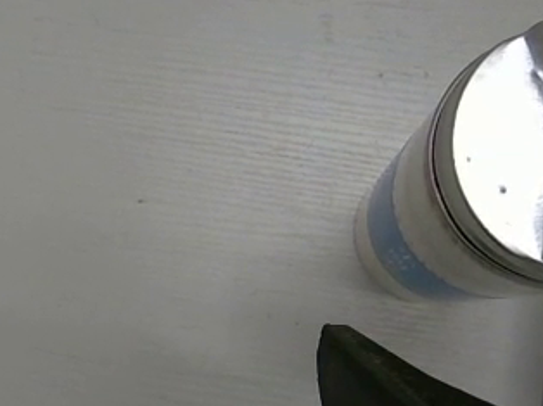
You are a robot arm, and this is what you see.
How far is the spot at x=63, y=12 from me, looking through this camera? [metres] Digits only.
0.314
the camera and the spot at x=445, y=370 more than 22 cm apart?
Yes
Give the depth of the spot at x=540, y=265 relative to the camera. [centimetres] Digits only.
15.0
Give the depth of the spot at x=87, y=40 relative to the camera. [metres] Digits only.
0.312
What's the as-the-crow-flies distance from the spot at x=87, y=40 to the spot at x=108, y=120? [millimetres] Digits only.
40
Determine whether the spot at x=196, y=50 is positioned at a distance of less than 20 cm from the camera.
No
